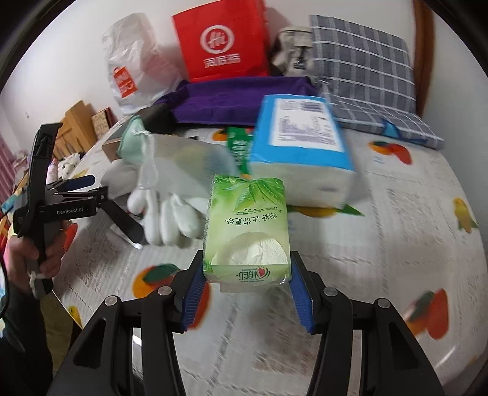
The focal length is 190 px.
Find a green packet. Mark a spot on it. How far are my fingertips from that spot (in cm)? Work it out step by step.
Where the fingertips would meet: at (249, 258), depth: about 12.9 cm
Green packet: at (246, 242), depth: about 10.6 cm
Ahead = object depth - fingertip depth = 10.6 - 12.9 = -2.3 cm
Right of the fingertips: about -0.2 cm
Down from the fingertips: about -1.6 cm
Distance = sqrt(ahead^2 + right^2 + down^2) = sqrt((-2.3)^2 + (-0.2)^2 + (-1.6)^2) = 2.8 cm
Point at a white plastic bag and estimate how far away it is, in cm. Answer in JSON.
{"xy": [141, 76], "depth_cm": 35.7}
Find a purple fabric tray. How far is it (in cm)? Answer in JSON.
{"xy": [229, 100], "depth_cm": 37.4}
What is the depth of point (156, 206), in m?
0.176
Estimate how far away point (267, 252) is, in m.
0.104
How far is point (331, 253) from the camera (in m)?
0.148
